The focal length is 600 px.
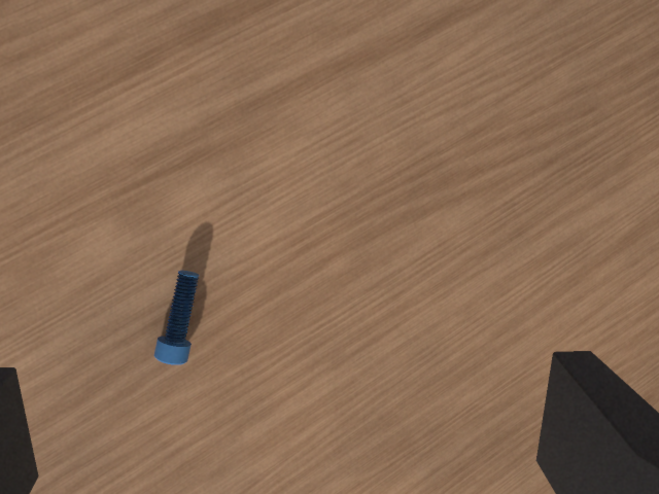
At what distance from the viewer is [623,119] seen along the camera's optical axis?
0.21 m

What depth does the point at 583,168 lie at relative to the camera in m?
0.21

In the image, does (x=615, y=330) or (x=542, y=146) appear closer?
(x=542, y=146)

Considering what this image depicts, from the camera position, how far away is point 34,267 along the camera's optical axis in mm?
149

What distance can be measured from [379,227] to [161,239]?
2.59 inches

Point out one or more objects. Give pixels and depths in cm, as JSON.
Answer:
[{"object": "bolt", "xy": [178, 322], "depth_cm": 15.9}]

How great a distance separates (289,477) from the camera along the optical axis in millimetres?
187

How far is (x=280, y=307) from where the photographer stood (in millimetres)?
176

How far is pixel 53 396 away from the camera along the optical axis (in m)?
0.16

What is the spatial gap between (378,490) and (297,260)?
85 millimetres

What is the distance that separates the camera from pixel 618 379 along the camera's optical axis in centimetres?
9.4

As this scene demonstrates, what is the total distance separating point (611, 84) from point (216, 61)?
0.14 metres

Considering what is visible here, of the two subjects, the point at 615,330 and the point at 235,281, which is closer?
the point at 235,281

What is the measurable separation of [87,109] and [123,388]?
76 millimetres

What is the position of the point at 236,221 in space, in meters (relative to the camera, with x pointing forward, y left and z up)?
(0.167, 0.026, 0.007)

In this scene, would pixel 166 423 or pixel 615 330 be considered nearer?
pixel 166 423

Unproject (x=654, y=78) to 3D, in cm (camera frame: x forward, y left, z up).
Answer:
(21.5, -11.3, 5.9)

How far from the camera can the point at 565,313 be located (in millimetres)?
218
